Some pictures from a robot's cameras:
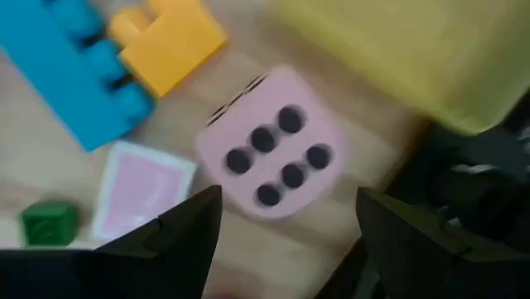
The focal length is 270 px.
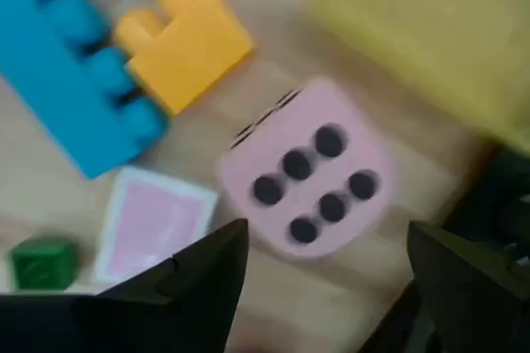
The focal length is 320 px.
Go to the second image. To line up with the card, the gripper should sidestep left.
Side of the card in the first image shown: left.
